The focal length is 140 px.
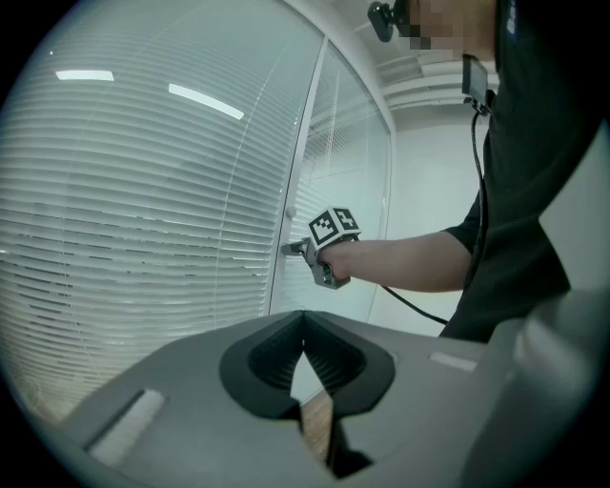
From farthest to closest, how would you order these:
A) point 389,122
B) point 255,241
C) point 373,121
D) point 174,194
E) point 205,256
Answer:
point 389,122, point 373,121, point 255,241, point 205,256, point 174,194

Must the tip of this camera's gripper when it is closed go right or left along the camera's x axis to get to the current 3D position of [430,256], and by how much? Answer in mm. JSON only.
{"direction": "right", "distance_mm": 177}

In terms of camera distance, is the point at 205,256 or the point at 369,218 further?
the point at 369,218

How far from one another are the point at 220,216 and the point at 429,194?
121.0cm

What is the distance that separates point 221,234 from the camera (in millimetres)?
292

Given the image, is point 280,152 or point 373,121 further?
point 373,121

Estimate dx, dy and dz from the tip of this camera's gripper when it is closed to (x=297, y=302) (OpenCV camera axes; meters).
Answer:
(-0.033, 0.147, 0.350)

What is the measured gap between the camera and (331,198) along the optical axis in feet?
1.673

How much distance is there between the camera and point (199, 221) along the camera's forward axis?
25.6 cm

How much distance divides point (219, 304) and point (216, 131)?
0.400m

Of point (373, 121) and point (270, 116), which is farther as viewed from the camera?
point (373, 121)

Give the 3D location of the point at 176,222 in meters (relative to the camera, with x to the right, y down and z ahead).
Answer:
(-0.252, -0.040, 0.226)

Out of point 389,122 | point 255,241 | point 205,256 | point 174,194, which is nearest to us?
point 174,194

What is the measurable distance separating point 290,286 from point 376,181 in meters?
0.752

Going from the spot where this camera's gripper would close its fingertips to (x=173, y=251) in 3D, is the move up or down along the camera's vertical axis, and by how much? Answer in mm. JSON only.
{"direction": "up", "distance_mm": 37}

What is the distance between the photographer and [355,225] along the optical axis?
0.282 m

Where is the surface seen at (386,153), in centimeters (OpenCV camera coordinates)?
(58.6, -64.4, 86.4)

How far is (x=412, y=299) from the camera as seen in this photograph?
2.522ft

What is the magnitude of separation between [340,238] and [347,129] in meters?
0.587

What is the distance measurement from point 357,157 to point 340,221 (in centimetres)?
53.6

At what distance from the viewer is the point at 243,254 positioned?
330mm

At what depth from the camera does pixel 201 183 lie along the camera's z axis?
24.7cm

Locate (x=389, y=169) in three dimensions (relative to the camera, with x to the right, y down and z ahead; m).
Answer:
(0.622, -0.547, 0.912)

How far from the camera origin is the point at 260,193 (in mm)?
340

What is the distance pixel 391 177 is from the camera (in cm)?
92.3

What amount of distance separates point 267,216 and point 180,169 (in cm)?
22.4

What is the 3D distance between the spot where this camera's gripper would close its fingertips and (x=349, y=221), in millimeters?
208
